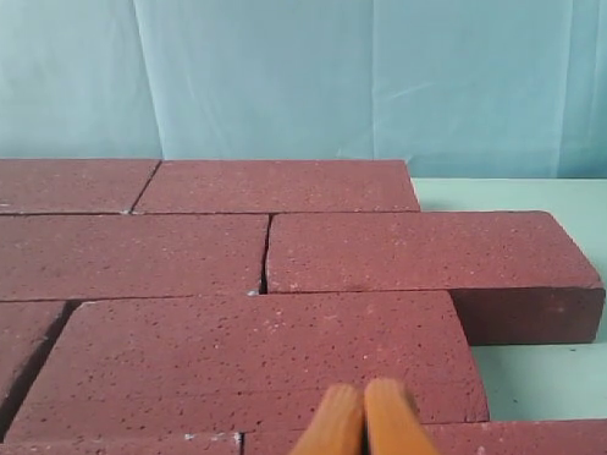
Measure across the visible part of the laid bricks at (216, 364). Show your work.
True size ≈ 23.4 cm
Edge pixels: (40, 372), (470, 353)
Size in pixels = √((470 - 40)² + (372 - 353)²) = 430 px
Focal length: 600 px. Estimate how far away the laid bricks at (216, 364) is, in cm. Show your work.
Distance = focal length · true size / size in pixels = 600 · 23.4 / 430 = 32.7 cm
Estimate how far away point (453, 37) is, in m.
0.64
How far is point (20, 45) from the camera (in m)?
0.63
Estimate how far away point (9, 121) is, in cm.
67.1
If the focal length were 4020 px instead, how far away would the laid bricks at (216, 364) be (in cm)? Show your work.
Distance = focal length · true size / size in pixels = 4020 · 23.4 / 430 = 218.8 cm
